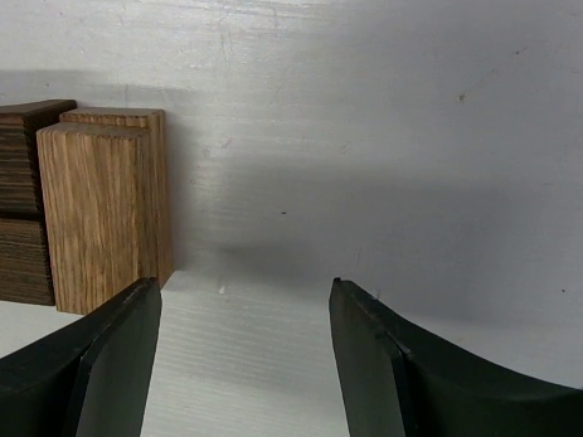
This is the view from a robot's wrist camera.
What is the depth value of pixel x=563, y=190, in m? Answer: 0.151
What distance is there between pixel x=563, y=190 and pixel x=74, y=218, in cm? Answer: 14.2
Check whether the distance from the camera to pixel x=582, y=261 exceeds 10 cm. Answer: yes
